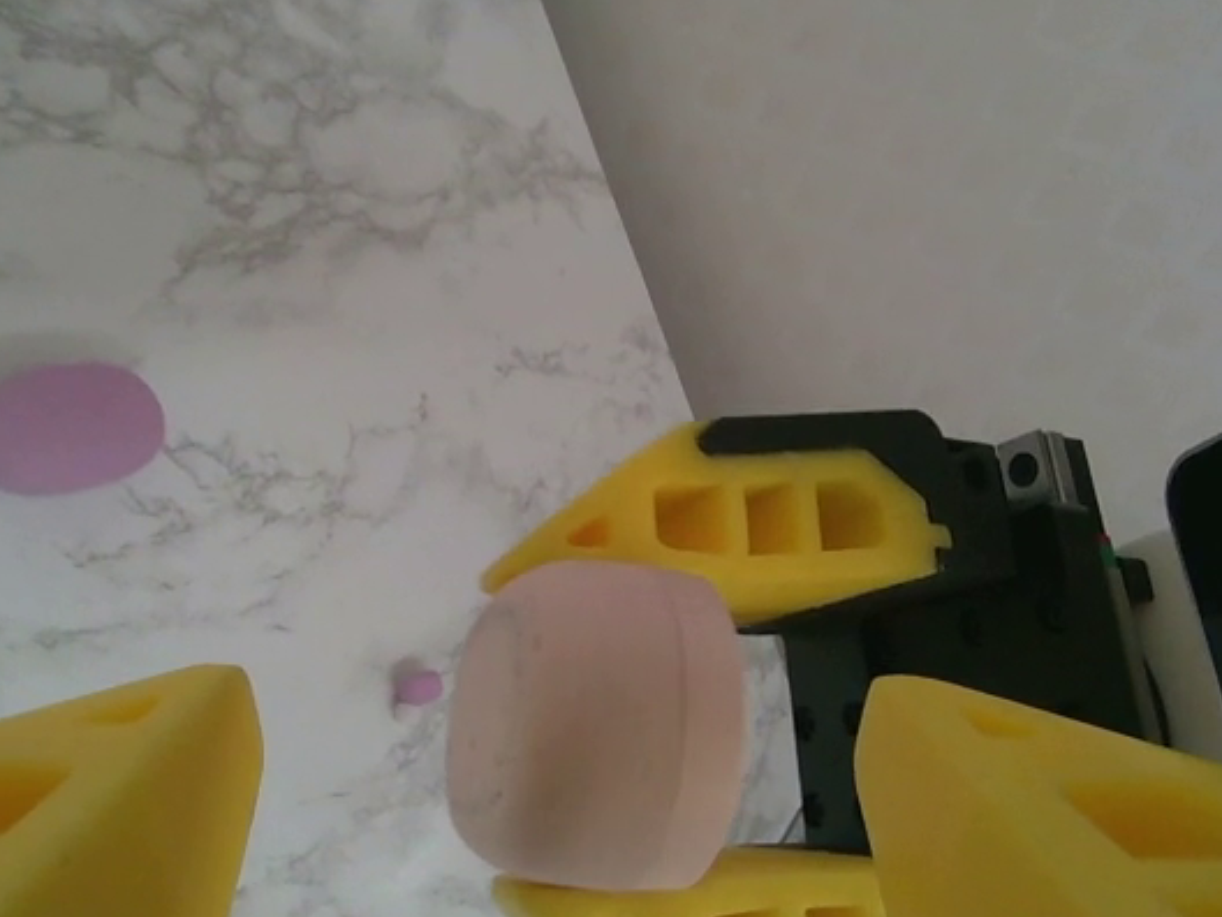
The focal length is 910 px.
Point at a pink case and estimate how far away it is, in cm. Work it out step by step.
Position in the image: (598, 723)
Edge pixels: (583, 888), (615, 563)
Size in the image = sqrt((615 - 583)**2 + (888 - 563)**2) = 327 px
True size ~ 3.8 cm
Depth = focal length * true size / size in the image = 910 * 3.8 / 327 = 10.6 cm
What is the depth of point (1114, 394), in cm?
58.2
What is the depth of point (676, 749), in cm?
10.0
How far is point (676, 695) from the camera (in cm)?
10.2
